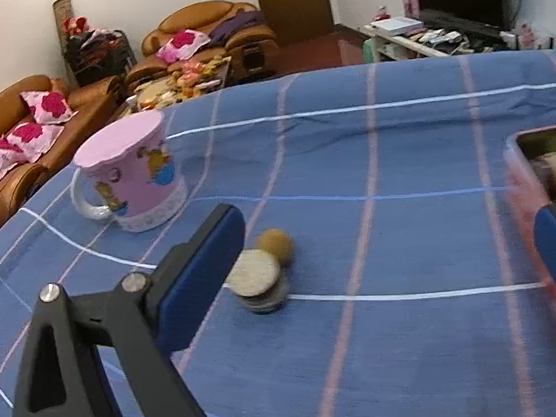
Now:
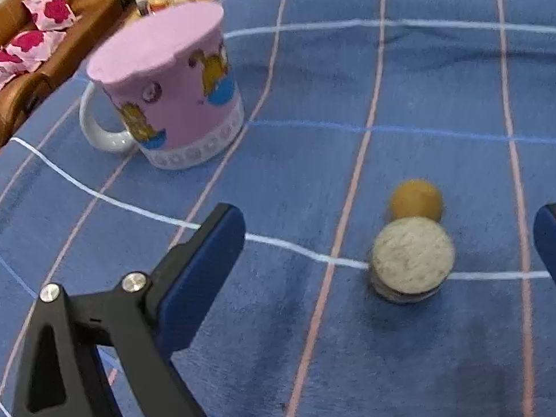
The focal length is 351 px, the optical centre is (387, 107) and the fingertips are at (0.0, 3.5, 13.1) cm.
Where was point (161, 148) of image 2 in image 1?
[126, 215]
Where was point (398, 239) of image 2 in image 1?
[242, 262]
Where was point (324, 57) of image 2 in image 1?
[241, 147]
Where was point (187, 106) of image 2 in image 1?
[140, 185]
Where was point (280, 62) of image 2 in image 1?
[214, 153]
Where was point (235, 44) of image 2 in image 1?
[182, 141]
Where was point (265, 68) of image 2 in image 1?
[203, 158]
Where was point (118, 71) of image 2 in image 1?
[92, 160]
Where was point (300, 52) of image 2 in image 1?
[226, 145]
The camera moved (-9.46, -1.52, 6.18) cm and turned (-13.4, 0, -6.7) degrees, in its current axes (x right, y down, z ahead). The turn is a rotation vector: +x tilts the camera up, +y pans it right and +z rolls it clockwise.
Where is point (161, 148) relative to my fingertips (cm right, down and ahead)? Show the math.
Match in image 1: (126, 215)
Lens distortion: too large to triangulate
Depth by eye ≈ 18.8 cm
Right of the camera ≈ -14.3 cm
Down from the camera ≈ 2.6 cm
Offset = (right, down, depth) - fingertips = (-14.3, 2.6, 18.8) - (0.0, 3.5, 13.1) = (-14.3, -0.9, 5.7) cm
Between the fingers? no
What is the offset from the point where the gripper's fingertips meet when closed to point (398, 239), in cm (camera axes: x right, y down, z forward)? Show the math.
Match in image 1: (242, 262)
Lens distortion: too large to triangulate
Depth by eye ≈ 12.9 cm
Right of the camera ≈ 0.4 cm
Down from the camera ≈ 5.1 cm
Offset = (right, down, depth) - fingertips = (0.4, 5.1, 12.9) - (0.0, 3.5, 13.1) = (0.4, 1.6, -0.2) cm
Between the fingers? maybe
